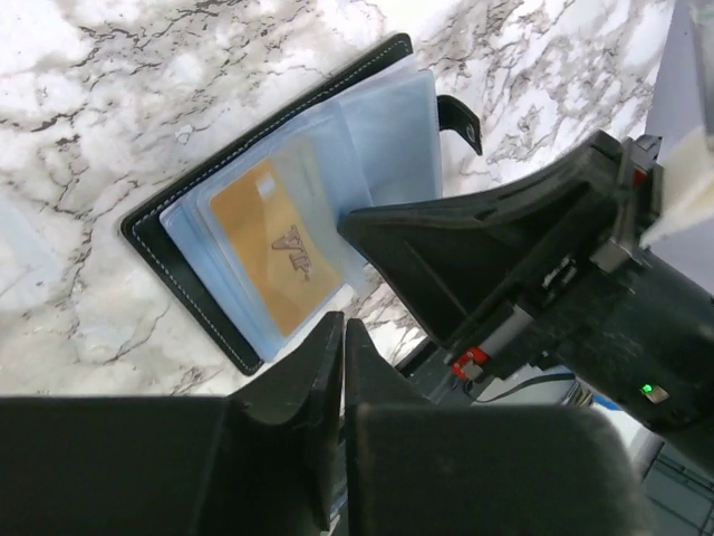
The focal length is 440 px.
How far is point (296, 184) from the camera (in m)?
0.195
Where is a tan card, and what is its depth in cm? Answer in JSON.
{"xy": [253, 209], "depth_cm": 18.3}
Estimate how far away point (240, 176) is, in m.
0.173
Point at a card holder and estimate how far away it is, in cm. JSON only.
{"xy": [142, 228], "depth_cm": 16.0}
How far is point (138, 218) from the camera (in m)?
0.159
